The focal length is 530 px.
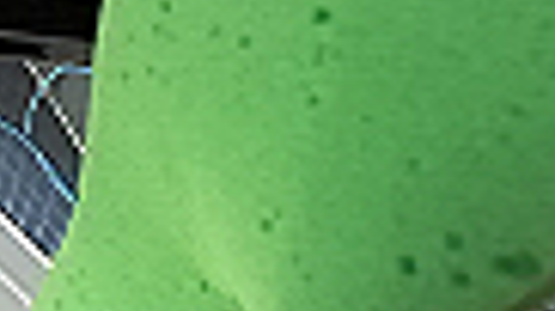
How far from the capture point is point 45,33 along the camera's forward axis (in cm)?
24.9

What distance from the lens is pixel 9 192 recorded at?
115.3 cm

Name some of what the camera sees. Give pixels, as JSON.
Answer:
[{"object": "dark floor", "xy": [21, 155]}, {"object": "sponge", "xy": [387, 88]}]

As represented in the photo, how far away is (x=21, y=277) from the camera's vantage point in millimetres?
1179

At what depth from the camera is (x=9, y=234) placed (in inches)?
48.63

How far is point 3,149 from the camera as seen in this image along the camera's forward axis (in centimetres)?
108.3
